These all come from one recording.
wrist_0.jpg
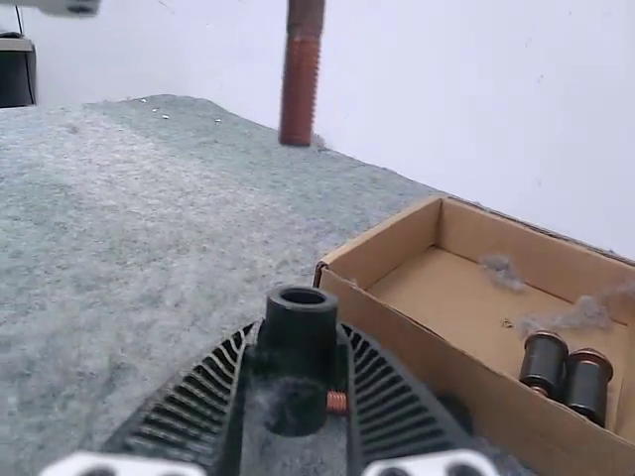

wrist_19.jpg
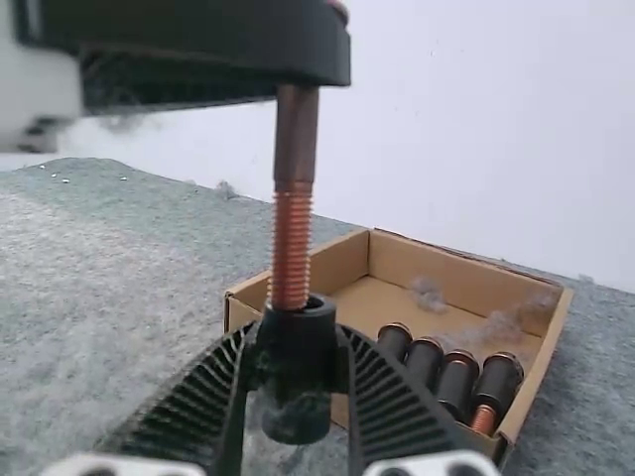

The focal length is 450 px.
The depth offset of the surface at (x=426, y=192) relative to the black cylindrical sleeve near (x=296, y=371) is 34.2 cm.
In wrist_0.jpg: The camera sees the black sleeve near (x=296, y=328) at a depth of 11.3 cm.
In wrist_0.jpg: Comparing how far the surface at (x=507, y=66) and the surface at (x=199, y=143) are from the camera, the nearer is the surface at (x=507, y=66).
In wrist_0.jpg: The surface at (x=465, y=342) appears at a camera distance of 26.2 cm.
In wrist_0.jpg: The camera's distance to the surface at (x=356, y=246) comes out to 26.5 cm.
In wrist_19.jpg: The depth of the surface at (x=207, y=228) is 46.6 cm.
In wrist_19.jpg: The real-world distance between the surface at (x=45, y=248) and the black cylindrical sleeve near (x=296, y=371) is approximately 38.9 cm.
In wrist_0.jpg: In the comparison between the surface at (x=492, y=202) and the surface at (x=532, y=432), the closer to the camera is the surface at (x=532, y=432).
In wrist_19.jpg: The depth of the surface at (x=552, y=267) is 41.6 cm.
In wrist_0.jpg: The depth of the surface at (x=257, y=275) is 29.0 cm.
